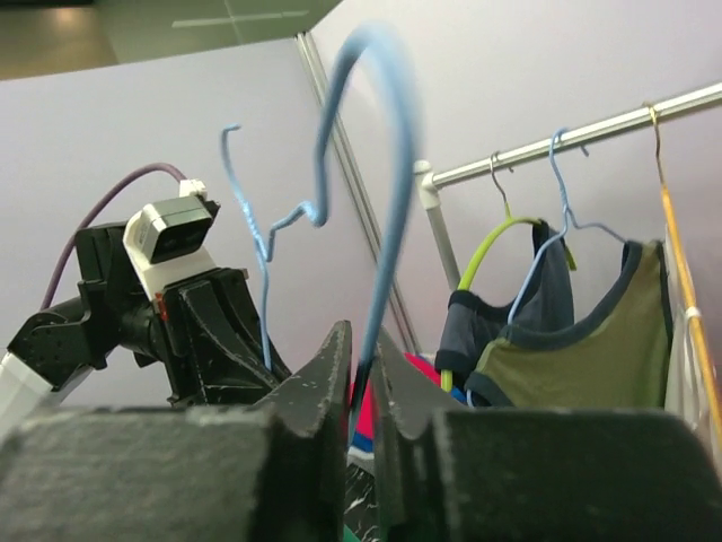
Input: how much distance between gripper fingers and the green fabric at (610, 366)
(Unit: metres) No need to be exact. Return JSON.
Output: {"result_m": 0.43}
